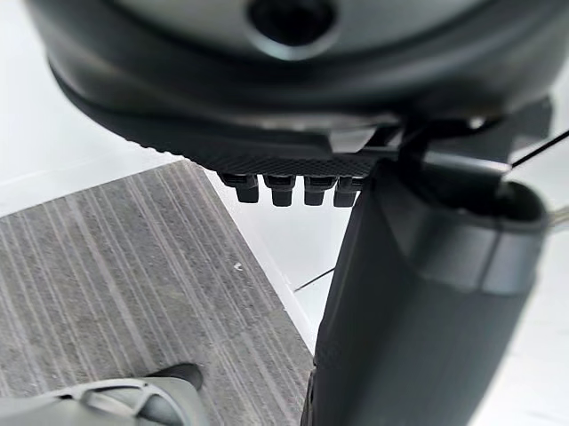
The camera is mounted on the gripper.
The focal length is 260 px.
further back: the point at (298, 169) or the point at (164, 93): The point at (298, 169)
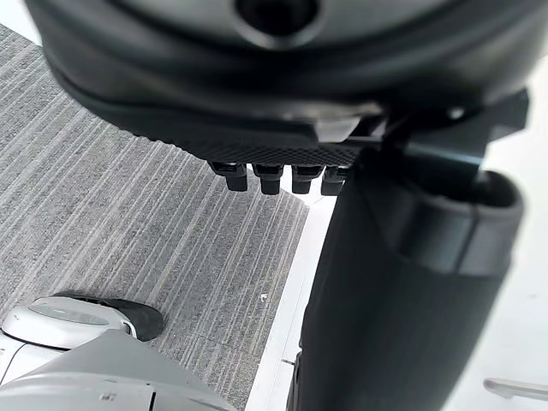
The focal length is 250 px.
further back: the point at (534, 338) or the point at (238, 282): The point at (238, 282)
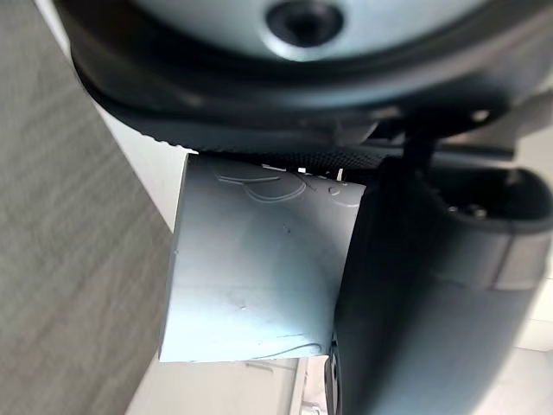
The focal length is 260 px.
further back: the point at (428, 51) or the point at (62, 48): The point at (62, 48)
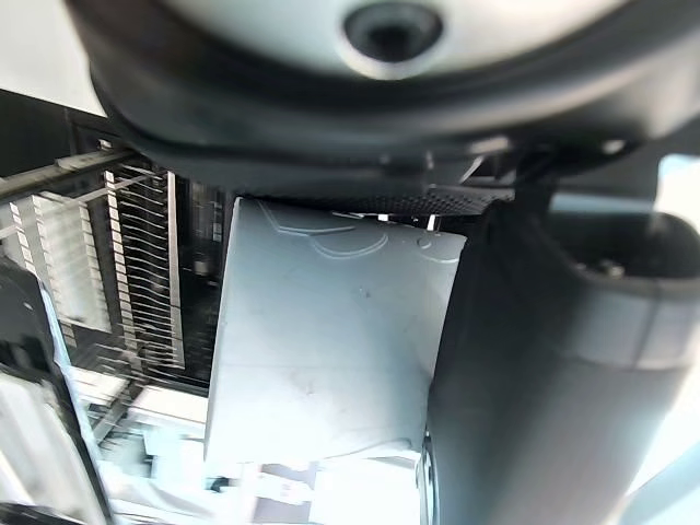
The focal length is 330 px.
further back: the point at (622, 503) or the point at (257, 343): The point at (257, 343)
